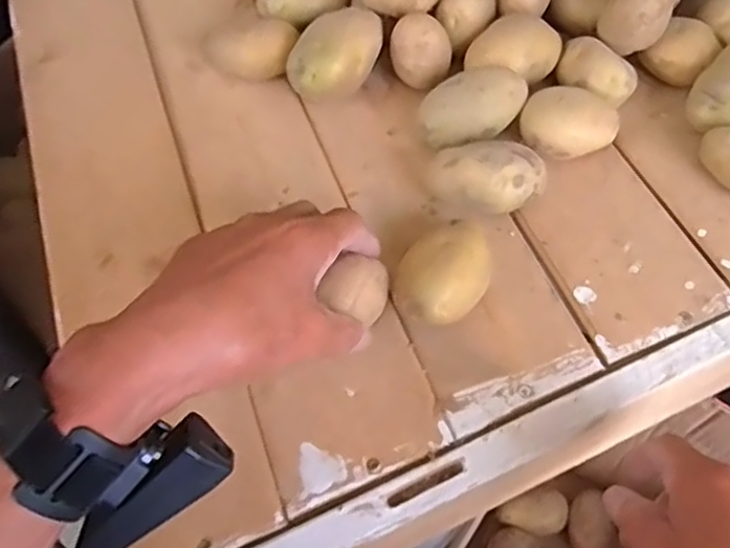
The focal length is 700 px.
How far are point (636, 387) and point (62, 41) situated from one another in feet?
1.728

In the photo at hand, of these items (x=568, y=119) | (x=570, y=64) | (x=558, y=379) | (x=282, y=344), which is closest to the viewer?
(x=282, y=344)

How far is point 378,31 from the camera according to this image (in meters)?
0.522

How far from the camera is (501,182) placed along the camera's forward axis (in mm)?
446

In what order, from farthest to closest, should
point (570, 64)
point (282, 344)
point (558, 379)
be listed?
1. point (570, 64)
2. point (558, 379)
3. point (282, 344)

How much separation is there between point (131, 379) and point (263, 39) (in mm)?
335

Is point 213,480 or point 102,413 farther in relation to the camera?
point 213,480

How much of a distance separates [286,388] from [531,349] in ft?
0.490

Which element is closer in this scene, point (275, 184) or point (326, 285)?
point (326, 285)

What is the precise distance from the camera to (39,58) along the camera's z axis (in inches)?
24.12

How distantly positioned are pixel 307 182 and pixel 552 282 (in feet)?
0.622

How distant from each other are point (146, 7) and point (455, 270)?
0.401 m

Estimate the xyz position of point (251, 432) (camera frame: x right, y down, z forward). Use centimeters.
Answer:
(-6.1, 9.0, 42.5)

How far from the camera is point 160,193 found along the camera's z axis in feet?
1.715

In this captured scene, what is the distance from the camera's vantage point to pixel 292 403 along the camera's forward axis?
42.6 cm

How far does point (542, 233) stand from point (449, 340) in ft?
0.327

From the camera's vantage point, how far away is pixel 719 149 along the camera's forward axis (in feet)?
1.458

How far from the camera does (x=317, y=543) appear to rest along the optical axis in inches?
15.10

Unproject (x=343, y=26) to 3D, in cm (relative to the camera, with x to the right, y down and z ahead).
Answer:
(-1.3, -18.2, 51.5)

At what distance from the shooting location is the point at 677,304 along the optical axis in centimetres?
42.2

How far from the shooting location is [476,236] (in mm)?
420

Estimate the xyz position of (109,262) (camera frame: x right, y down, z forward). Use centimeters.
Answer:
(-16.4, -0.9, 50.0)

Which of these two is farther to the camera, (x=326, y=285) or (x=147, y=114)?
(x=147, y=114)
